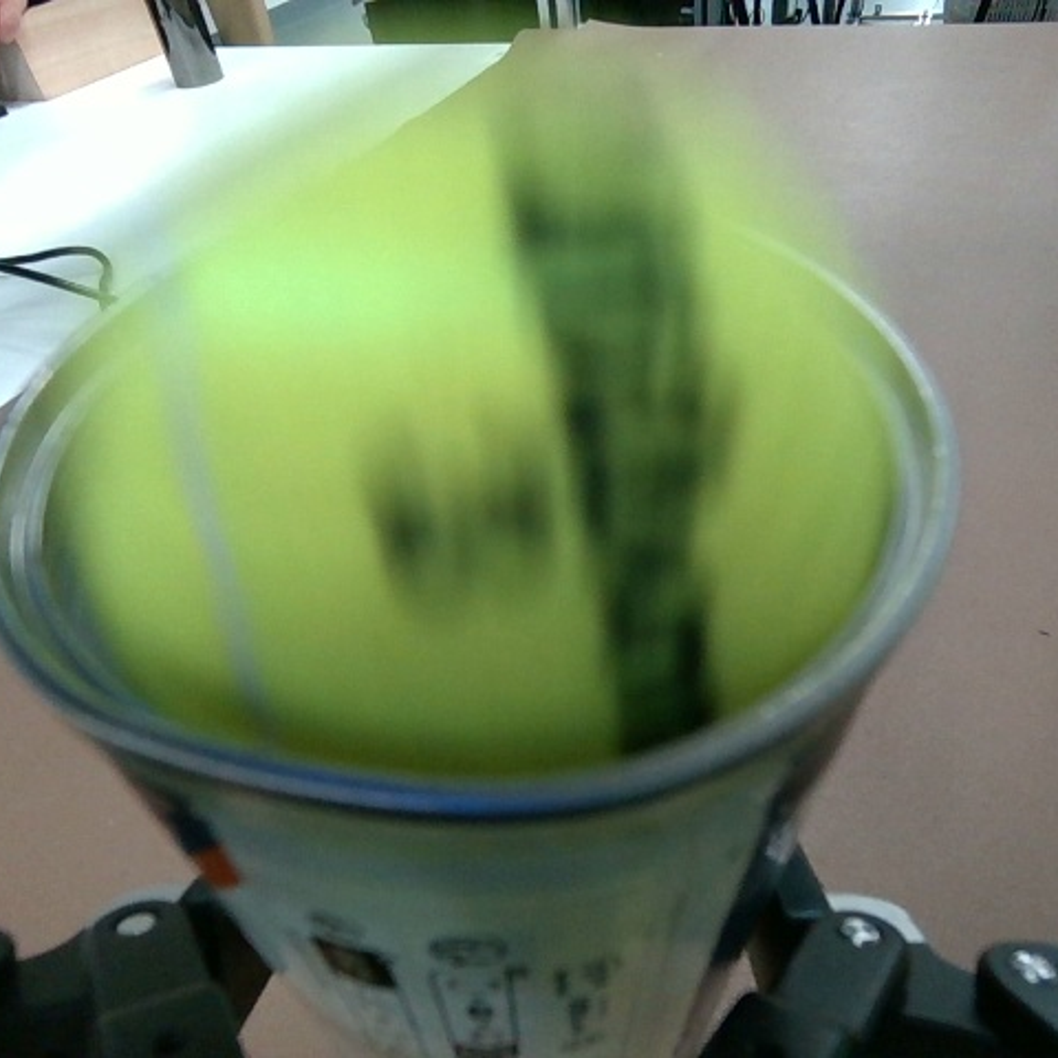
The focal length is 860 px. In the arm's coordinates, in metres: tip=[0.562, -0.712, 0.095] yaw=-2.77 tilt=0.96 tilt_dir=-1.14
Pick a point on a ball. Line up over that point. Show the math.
Ball: pixel (486, 463)
Spot straight below the gripper: (576, 1048)
Offset right in the picture: about -0.002 m
Offset up in the picture: about 0.053 m
Picture right, in the arm's axes = (cos(yaw), sin(yaw)) = (cos(-2.77), sin(-2.77)) = (-0.932, -0.363)
Picture up, in the arm's axes = (-sin(yaw), cos(yaw)) = (0.363, -0.932)
Move = offset right * picture right + offset up * picture up = -0.002 * (-0.932, -0.363) + 0.053 * (0.363, -0.932) = (0.021, -0.049) m
New position = tip + move = (0.562, -0.712) + (0.021, -0.049) = (0.583, -0.761) m
Length of the move = sqrt(0.021^2 + (-0.049)^2) = 0.053 m
Lined up to begin with (within 0.02 m)? 0.053 >= 0.02, so no
